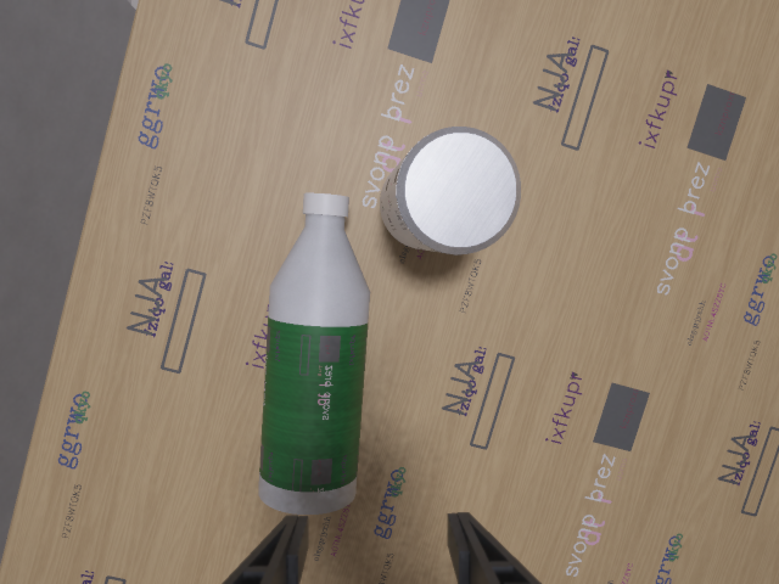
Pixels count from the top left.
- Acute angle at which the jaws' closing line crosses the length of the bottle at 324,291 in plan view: 85 deg
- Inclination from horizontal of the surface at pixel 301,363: 14 deg
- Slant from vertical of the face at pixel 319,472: 77 deg
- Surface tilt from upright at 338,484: 52 deg
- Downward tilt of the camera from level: 82 deg
